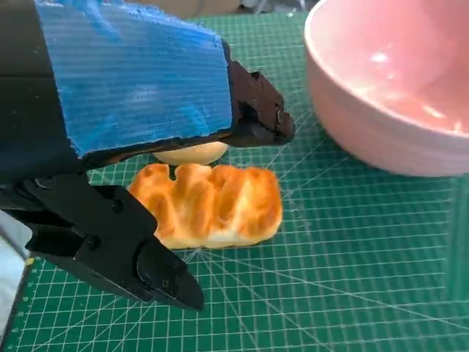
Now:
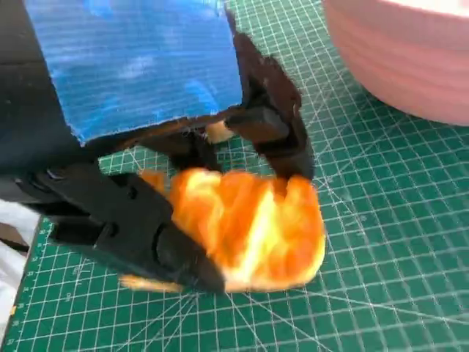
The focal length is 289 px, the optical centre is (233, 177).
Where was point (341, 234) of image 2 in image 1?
[293, 232]
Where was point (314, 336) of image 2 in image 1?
[265, 299]
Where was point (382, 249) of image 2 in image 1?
[319, 246]
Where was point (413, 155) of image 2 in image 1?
[352, 184]
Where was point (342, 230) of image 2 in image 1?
[294, 230]
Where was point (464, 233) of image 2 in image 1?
[372, 242]
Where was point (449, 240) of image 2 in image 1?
[363, 246]
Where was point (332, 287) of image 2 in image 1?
[281, 268]
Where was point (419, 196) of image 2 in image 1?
[350, 213]
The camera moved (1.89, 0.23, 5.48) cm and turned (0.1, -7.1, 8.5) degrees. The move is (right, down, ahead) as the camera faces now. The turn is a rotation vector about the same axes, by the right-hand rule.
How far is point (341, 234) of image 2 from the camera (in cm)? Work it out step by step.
In image 1: (293, 232)
Lens distortion: small
Corrected for the turn = (293, 232) rotated by (-0.1, 7.1, -8.5) degrees = (339, 222)
Parallax in y = 222 − 234 = -12 px
Pixels from centre = 222 − 177 = 45 px
Depth = (focal length × move down − pixels from centre × move ahead) ÷ parallax = (289 × 0.23 − 45 × 5.48) ÷ (-12) = (66.47 − 246.6) ÷ (-12) = -180.13 ÷ (-12) = 15.0 cm
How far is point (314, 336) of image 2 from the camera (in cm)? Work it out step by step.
In image 1: (265, 299)
Lens distortion: small
Corrected for the turn = (265, 299) rotated by (-0.1, 7.1, -8.5) degrees = (320, 294)
Parallax in y = 294 − 336 = -42 px
Pixels from centre = 294 − 177 = 117 px
Depth = (focal length × move down − pixels from centre × move ahead) ÷ parallax = (289 × 0.23 − 117 × 5.48) ÷ (-42) = (66.47 − 641.16) ÷ (-42) = -574.69 ÷ (-42) = 13.7 cm
